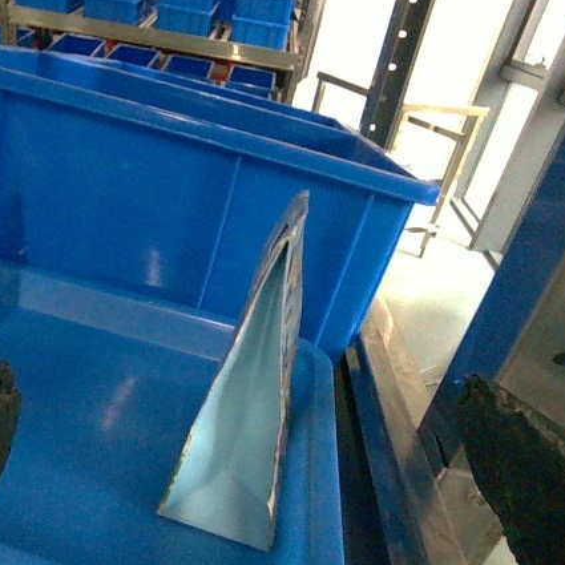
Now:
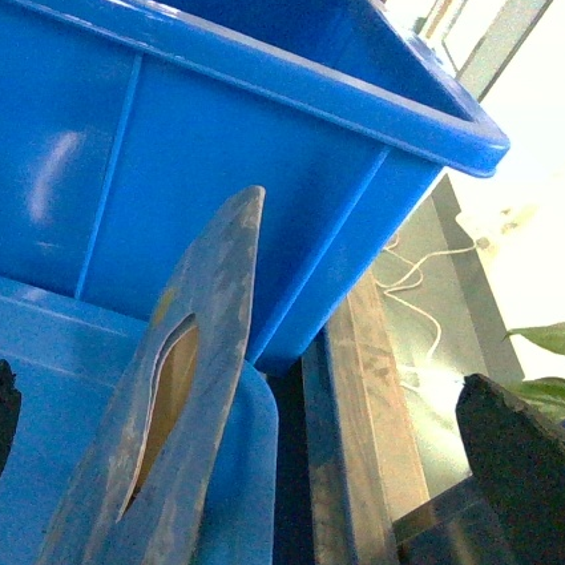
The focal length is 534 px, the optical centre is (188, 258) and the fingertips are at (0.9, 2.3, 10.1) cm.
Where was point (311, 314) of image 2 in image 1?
[347, 312]
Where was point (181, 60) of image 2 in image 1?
[261, 156]
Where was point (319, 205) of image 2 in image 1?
[341, 236]
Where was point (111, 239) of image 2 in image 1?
[219, 272]
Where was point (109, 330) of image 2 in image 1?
[220, 324]
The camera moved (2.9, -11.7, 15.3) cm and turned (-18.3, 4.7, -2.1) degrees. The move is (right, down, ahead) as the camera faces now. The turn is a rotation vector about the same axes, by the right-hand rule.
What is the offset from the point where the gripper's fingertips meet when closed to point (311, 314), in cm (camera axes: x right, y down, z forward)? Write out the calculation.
Match in image 1: (347, 312)
Lens distortion: small
With the camera's turn undone = (347, 312) rotated by (18.3, -4.7, 2.1) degrees = (303, 145)
Parallax in y = 145 - 314 = -169 px
Pixels from centre = 145 - 258 = -113 px
Depth = (focal length * move down - pixels from centre * move ahead) / parallax = (534 * (-11.7) - (-113) * 15.3) / (-169) = (-6247.8 - (-1728.9)) / (-169) = -4518.9 / (-169) = 26.7 cm
Right of the camera = (x - centre x) * depth / focal length = (311 - 188) * 26.7 / 534 = 6.1 cm
Down from the camera = (y - centre y) * depth / focal length = (314 - 258) * 26.7 / 534 = 2.8 cm
Offset = (right, down, depth) - fingertips = (6.1, 2.8, 26.7) - (0.9, 2.3, 10.1) = (5.2, 0.5, 16.6) cm
Between the fingers? no
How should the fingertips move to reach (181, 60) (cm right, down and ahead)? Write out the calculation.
Match in image 1: (261, 156)
Lens distortion: small
With the camera's turn undone = (261, 156) rotated by (18.3, -4.7, 2.1) degrees = (230, -35)
Parallax in y = -35 - 60 = -95 px
Pixels from centre = -35 - 258 = -293 px
Depth = (focal length * move down - pixels from centre * move ahead) / parallax = (534 * (-11.7) - (-293) * 15.3) / (-95) = (-6247.8 - (-4482.9)) / (-95) = -1764.9 / (-95) = 18.6 cm
Right of the camera = (x - centre x) * depth / focal length = (181 - 188) * 18.6 / 534 = -0.2 cm
Down from the camera = (y - centre y) * depth / focal length = (60 - 258) * 18.6 / 534 = -6.9 cm
Offset = (right, down, depth) - fingertips = (-0.2, -6.9, 18.6) - (0.9, 2.3, 10.1) = (-1.1, -9.2, 8.5) cm
Between the fingers? no
